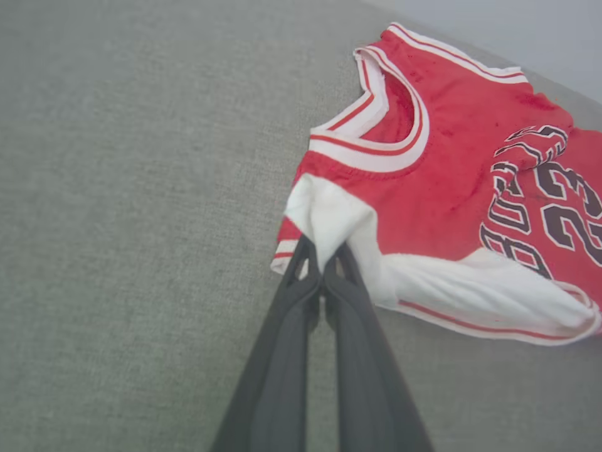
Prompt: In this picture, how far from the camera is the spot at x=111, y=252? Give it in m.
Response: Around 0.163 m.

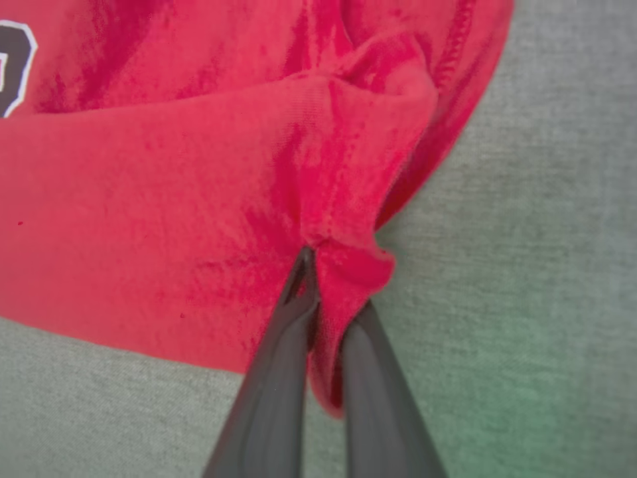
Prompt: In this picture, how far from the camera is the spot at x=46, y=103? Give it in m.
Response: Around 0.117 m.

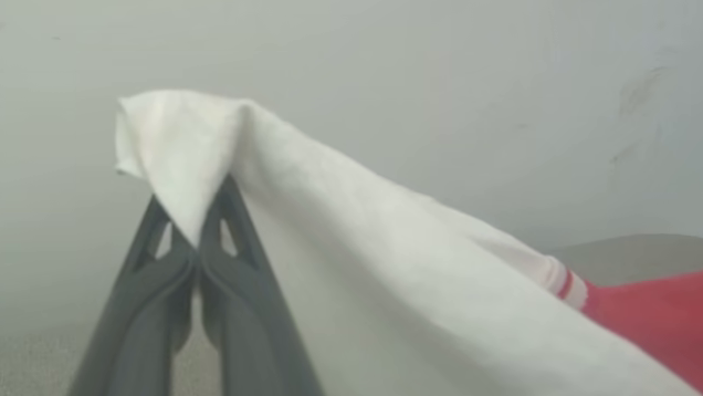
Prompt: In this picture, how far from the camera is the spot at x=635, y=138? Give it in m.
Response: Around 0.738 m.

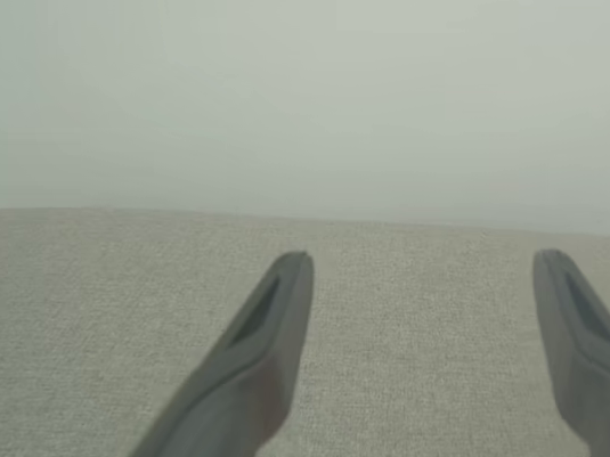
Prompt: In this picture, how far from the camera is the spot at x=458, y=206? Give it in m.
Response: Around 0.635 m.

